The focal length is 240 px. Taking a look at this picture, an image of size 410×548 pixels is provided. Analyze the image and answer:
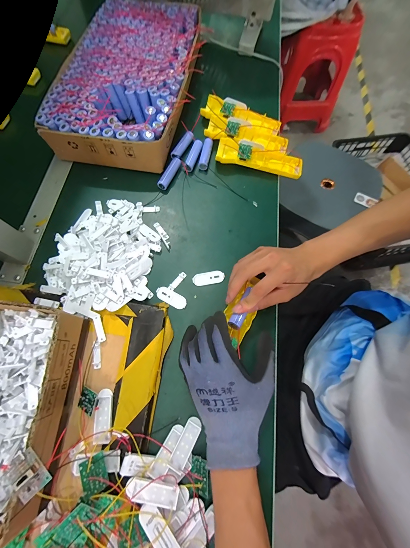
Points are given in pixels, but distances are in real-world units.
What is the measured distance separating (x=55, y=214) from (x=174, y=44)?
415mm

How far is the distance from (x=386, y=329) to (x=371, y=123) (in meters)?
1.887

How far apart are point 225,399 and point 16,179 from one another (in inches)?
26.44

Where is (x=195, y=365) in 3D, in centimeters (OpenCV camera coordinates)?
(-1.2, 10.8, 28.3)

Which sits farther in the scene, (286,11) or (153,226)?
(286,11)

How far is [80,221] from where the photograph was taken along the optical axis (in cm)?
39.8

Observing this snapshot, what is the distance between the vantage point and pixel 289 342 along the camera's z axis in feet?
1.733

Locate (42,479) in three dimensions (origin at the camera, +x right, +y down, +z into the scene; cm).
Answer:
(-14.7, 18.5, 21.4)

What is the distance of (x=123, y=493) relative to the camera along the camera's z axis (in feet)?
0.858

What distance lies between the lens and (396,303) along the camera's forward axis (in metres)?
0.441

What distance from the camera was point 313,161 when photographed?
2.498ft

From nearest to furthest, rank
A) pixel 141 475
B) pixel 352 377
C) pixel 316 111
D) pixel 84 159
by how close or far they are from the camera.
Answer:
pixel 141 475 < pixel 352 377 < pixel 84 159 < pixel 316 111

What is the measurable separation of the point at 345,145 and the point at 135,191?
1.240 meters

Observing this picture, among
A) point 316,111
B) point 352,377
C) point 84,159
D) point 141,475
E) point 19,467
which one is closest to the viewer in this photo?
point 19,467

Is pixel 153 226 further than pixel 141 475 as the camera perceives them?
Yes

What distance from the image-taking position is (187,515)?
0.268 m

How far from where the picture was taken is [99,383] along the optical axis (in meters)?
0.309

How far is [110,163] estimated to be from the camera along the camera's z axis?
436 mm

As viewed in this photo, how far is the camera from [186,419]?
0.312m

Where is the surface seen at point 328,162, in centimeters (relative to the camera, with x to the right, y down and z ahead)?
(40.7, -36.9, 77.8)

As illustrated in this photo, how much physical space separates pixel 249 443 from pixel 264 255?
222 millimetres

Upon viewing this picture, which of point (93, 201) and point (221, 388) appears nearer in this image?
point (221, 388)

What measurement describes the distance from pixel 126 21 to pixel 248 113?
327 millimetres
